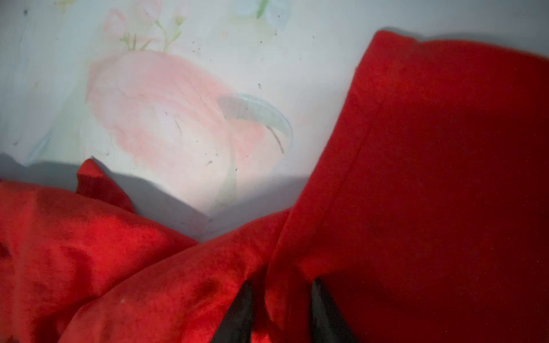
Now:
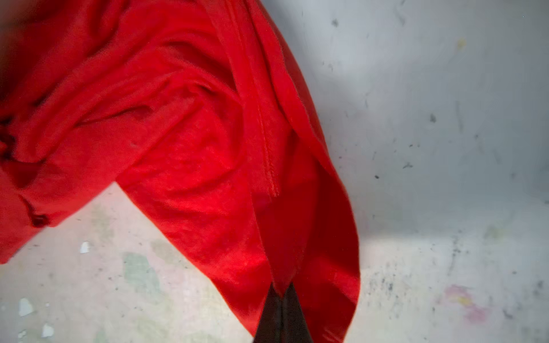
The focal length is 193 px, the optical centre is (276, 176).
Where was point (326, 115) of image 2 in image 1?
out of view
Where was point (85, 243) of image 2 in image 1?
out of view
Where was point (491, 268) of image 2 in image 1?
out of view
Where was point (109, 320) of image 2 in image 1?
out of view
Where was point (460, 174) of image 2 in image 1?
out of view
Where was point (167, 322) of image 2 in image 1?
out of view
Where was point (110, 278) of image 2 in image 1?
out of view
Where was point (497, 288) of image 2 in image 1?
out of view
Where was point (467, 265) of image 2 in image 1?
out of view
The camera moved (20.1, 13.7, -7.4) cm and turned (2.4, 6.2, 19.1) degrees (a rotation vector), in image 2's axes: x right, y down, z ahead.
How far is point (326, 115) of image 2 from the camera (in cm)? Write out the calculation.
Match in image 1: out of view, so can't triangulate
Depth ~ 13.7 cm
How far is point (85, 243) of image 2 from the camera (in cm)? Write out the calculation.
Match in image 1: out of view, so can't triangulate
Depth ~ 17.8 cm
